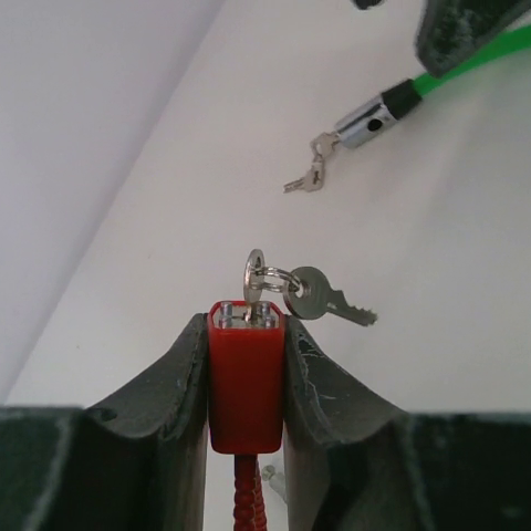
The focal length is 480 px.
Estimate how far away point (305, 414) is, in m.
0.080
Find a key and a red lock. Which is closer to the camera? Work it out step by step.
Key: at (313, 301), depth ≈ 13.6 cm
Red lock: at (245, 326), depth ≈ 11.0 cm
Comparison: 11.0 < 13.6
Answer: red lock
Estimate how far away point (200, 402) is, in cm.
10.3
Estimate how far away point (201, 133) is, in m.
0.533
